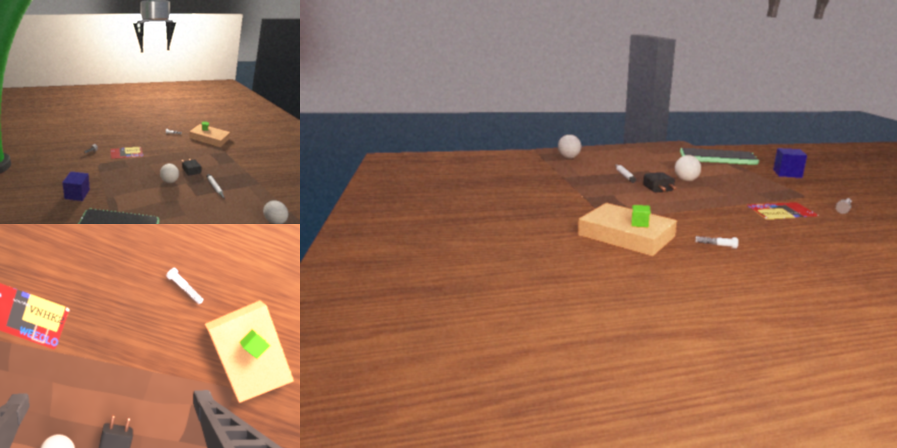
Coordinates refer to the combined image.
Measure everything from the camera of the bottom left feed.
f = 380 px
What's the distance to the block @ <254, 343> from the camera position? (Unit: cm) 40.5 centimetres
depth of the box @ <239, 362>
(Unit: cm) 43.5 centimetres
For this image, is the plug @ <115, 440> less than 80 centimetres away from the camera? yes
Give me the depth of the bolt @ <184, 285>. (Unit: cm) 41.3 centimetres
Estimate depth: the card @ <25, 316>. (Unit: cm) 42.7 centimetres
Give me the range from the camera to the surface at <274, 249>. (Unit: cm) 41.4 centimetres
